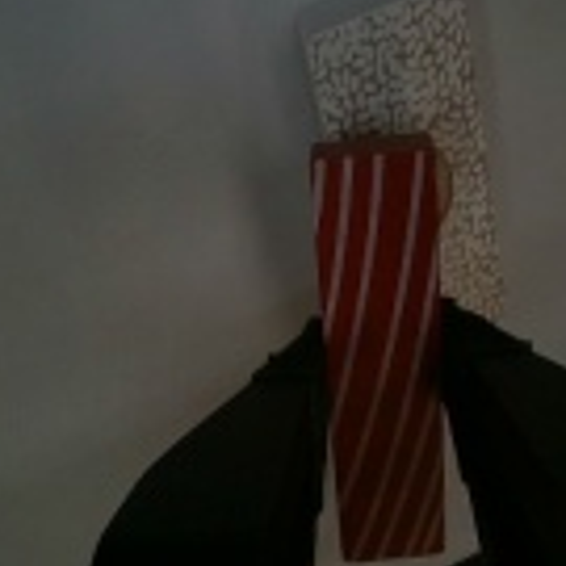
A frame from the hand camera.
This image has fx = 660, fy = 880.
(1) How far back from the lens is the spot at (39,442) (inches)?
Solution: Around 7.5 inches.
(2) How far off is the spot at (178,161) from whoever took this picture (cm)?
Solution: Maybe 16.1 centimeters.
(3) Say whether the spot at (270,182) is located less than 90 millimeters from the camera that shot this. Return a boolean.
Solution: False
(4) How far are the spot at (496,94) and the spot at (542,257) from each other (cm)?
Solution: Estimated: 3.9 centimeters.
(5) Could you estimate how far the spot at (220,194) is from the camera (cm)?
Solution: The camera is 16.4 centimeters from the spot at (220,194).
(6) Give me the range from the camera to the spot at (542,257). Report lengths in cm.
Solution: 17.1 centimeters.
